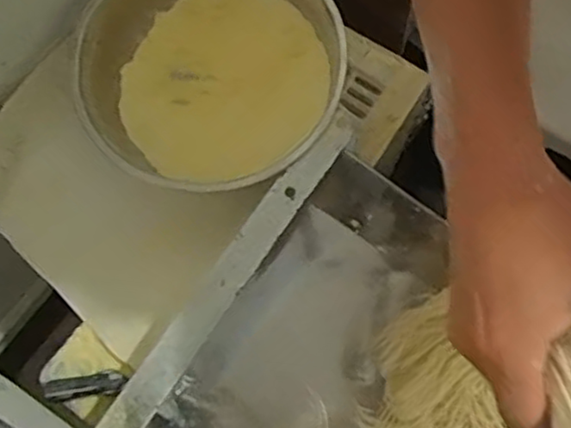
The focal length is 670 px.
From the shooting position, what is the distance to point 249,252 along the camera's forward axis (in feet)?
1.913

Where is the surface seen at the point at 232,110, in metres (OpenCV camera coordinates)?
(-0.055, -0.109, 0.702)

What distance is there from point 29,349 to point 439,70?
3.346 feet

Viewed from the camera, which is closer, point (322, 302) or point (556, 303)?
point (556, 303)

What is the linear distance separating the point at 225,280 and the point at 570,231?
35.8cm

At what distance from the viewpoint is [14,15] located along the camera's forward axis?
0.602m

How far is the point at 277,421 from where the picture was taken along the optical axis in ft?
2.004

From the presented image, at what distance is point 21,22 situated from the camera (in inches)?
24.29

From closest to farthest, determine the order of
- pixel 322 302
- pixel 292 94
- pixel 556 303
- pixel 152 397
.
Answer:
pixel 556 303 < pixel 152 397 < pixel 322 302 < pixel 292 94

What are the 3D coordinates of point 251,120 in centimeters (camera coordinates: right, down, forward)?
(-3.5, -9.8, 70.1)

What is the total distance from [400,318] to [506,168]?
1.011 feet

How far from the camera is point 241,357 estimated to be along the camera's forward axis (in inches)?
24.26

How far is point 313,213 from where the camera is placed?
0.627 metres

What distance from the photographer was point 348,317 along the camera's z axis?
0.627 metres

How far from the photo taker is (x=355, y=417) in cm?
61.3

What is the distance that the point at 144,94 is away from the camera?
683 mm

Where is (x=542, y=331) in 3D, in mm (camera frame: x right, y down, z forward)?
(100, 45, 260)

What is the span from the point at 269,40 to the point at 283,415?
1.236 feet

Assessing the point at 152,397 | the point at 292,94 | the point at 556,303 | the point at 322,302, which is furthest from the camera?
the point at 292,94

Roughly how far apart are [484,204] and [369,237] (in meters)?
0.350

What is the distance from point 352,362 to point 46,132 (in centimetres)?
36.7

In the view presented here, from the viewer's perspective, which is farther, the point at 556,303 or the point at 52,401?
the point at 52,401

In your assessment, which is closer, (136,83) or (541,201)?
(541,201)
